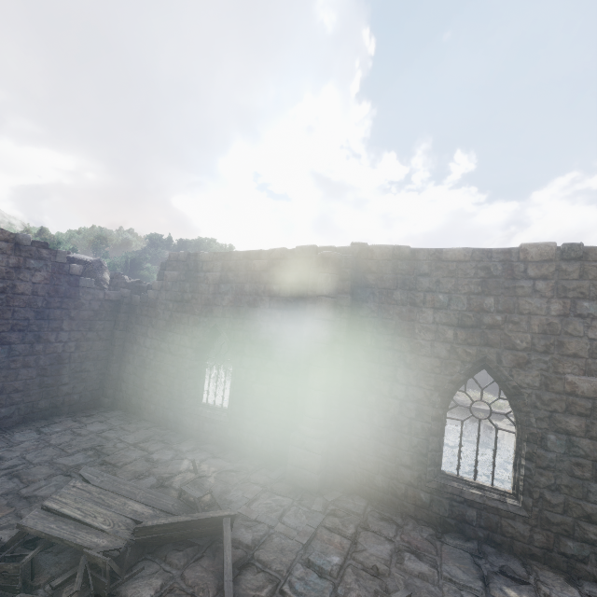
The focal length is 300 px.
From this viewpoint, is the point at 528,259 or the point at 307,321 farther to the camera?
the point at 307,321

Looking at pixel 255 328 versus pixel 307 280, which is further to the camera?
pixel 255 328

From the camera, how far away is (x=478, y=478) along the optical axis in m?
21.5

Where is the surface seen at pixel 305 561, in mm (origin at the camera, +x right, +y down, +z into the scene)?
(136, 5103, 5801)

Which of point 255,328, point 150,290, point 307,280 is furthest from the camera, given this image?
point 150,290

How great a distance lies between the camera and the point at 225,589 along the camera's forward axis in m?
4.89

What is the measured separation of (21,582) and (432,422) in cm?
836

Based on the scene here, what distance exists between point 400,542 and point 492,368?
442 centimetres

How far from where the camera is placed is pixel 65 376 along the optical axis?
1148 centimetres

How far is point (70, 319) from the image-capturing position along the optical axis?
1147 cm

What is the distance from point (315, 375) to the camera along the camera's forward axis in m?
8.47

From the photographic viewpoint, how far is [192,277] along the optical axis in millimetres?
11547

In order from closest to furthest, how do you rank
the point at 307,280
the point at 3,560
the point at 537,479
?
the point at 3,560
the point at 537,479
the point at 307,280

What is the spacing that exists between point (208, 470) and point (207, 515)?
10.4ft

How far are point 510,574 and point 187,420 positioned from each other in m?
9.84

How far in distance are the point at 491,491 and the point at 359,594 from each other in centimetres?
393

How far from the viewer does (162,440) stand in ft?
34.3

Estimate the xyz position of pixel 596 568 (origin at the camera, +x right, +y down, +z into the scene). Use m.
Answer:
(6.00, 5.44, 6.01)

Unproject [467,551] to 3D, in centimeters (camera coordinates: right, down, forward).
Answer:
(369, 552, 650)

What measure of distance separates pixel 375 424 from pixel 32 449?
33.4 feet

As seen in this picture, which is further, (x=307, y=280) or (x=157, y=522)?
(x=307, y=280)

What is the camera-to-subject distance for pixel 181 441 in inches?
416

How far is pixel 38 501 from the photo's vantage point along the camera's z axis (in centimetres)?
687
